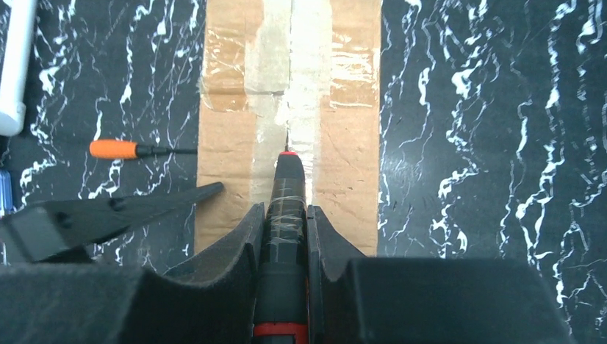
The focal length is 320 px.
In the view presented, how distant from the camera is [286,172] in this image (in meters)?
0.172

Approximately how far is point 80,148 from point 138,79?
0.133 metres

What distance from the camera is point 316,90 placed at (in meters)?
0.237

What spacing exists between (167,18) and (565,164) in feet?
1.978

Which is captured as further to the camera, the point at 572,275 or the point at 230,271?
the point at 572,275

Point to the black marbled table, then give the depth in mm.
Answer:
(491, 143), 437 mm

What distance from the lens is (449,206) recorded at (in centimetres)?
43.4

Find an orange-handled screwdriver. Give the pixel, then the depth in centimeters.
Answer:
(124, 149), 44.1 centimeters

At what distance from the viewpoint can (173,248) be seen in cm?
44.9

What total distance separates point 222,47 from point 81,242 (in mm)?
166

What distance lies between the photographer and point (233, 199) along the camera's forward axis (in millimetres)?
233

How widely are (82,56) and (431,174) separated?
539 mm

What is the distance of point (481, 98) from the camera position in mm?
442

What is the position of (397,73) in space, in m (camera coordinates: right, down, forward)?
(0.133, -0.139, 0.450)

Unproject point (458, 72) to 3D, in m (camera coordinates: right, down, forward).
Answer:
(0.217, -0.140, 0.446)

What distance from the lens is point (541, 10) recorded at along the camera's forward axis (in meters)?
0.446

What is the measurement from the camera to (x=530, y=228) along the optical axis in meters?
0.427

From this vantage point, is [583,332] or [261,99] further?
[583,332]

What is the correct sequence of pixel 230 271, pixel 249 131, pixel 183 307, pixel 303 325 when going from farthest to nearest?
pixel 249 131
pixel 303 325
pixel 230 271
pixel 183 307
